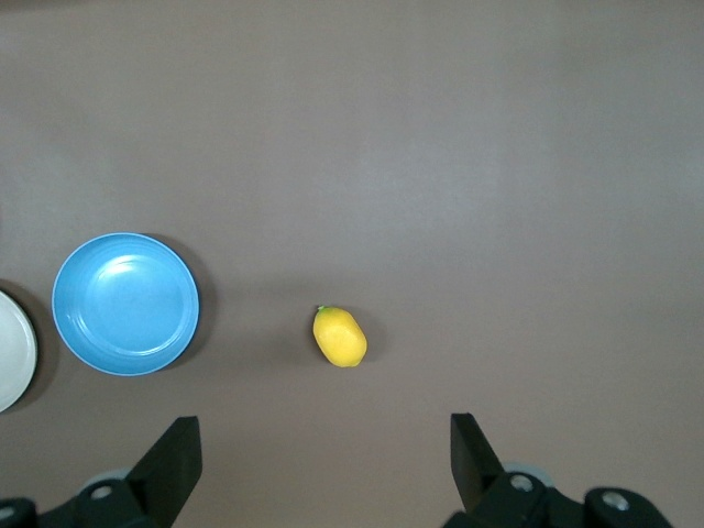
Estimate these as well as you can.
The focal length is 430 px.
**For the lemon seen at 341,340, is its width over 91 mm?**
nope

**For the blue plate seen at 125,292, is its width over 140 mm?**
yep

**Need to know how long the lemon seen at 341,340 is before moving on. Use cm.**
approximately 9.2 cm

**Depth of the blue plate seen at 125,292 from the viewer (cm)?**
approximately 59.4 cm

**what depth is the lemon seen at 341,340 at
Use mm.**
approximately 550 mm

